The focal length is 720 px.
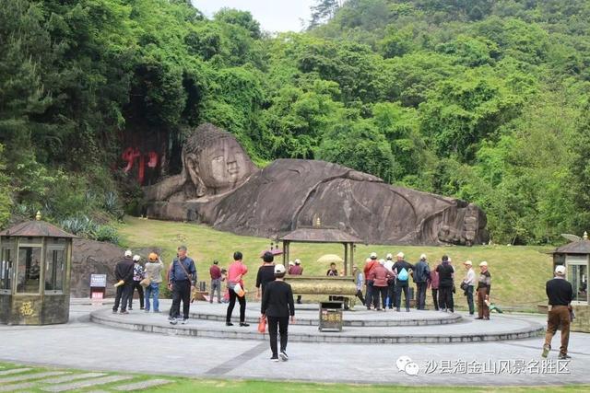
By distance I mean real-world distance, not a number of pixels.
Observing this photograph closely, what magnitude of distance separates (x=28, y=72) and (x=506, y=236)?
28102mm

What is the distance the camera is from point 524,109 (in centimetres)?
5409

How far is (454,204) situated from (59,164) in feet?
71.9

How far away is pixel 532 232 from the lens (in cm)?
4206

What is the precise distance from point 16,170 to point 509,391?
86.6 ft

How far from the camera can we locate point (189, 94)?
162ft

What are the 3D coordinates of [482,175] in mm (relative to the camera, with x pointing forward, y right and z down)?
(52125, 13660, -1544)

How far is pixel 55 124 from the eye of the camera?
36.5m

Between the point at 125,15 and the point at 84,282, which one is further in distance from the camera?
the point at 125,15

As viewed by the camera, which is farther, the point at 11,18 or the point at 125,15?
the point at 125,15

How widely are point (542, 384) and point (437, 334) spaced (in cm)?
573

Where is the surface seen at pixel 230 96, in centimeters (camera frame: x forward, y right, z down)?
(5297, -474, -744)

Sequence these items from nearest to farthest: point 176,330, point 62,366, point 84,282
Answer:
1. point 62,366
2. point 176,330
3. point 84,282

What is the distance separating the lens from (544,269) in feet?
102

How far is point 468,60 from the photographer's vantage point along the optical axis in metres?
76.6

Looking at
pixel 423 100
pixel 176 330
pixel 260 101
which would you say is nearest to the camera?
pixel 176 330

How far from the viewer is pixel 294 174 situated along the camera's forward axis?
128 ft

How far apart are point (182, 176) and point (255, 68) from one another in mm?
25149

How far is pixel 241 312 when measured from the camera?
16.3 m

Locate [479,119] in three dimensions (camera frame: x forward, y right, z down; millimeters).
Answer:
(55375, 14298, -5990)

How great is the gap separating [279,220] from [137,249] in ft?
26.9

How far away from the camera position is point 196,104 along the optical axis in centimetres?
4991
